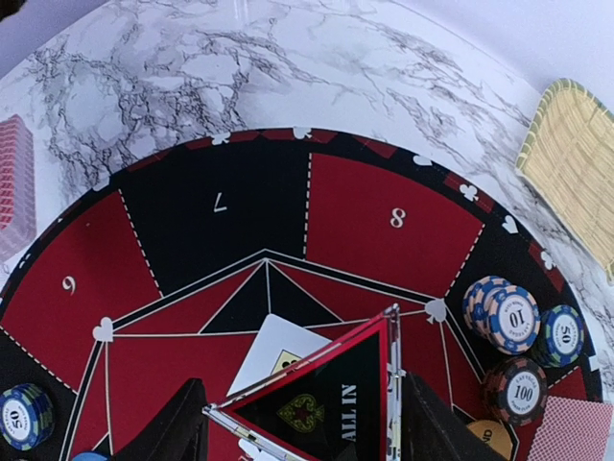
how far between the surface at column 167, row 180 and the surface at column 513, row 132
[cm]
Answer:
~30.0 cm.
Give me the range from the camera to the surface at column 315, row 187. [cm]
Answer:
~21.8 cm.
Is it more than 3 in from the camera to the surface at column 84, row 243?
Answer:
Yep.
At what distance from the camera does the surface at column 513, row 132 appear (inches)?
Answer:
~10.1 in.
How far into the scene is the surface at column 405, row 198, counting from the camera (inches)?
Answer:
~8.6 in.
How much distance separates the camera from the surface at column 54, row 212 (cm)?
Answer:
~20.5 cm.
